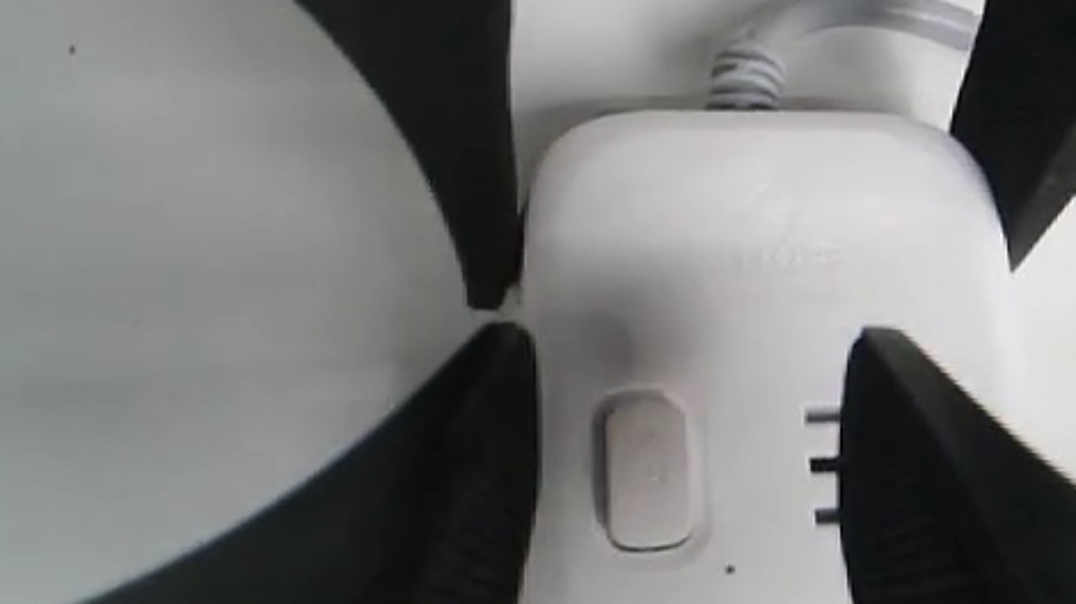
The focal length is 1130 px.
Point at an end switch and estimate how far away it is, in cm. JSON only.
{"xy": [646, 472], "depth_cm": 14.3}
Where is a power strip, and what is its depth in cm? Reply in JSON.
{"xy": [752, 220], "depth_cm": 15.7}
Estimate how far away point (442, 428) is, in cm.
9.1
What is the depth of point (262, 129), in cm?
17.9
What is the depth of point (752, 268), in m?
0.15
